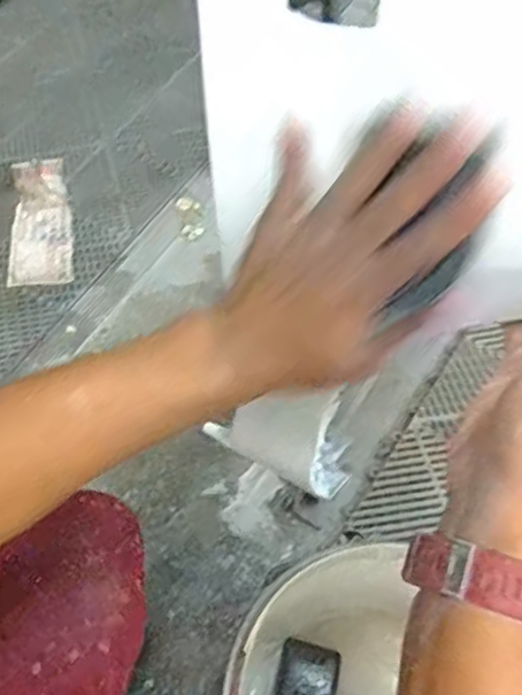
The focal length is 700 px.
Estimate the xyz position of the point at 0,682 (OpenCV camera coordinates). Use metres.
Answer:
(-0.204, 0.263, 0.527)

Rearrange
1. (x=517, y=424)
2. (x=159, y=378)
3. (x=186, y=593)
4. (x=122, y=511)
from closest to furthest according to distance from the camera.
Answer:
1. (x=517, y=424)
2. (x=159, y=378)
3. (x=122, y=511)
4. (x=186, y=593)

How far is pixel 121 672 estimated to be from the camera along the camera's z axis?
0.582 metres

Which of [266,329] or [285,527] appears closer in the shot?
[266,329]

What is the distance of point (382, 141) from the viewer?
34.6 cm

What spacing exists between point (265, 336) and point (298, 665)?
514 millimetres

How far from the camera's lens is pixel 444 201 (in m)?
0.347

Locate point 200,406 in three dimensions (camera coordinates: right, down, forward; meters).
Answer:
(-0.036, 0.034, 0.404)

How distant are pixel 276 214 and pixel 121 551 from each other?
1.227 ft

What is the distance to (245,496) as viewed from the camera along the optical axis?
3.362ft

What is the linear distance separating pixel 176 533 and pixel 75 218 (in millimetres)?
623

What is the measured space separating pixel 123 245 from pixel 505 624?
42.07 inches

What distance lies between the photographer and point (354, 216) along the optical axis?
0.370m

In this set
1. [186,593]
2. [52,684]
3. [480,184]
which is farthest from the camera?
[186,593]

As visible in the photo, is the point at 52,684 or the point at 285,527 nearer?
the point at 52,684

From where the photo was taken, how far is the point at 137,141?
1.407m

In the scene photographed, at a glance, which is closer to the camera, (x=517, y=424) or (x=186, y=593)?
(x=517, y=424)

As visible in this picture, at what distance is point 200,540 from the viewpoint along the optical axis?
3.231 feet

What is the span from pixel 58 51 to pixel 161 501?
1120 mm

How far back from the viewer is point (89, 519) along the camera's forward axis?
63.5 centimetres

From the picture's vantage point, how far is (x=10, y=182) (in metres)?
1.320

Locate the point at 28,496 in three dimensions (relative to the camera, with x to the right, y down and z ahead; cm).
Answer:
(-12.6, 8.1, 36.5)

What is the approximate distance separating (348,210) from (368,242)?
0.064ft
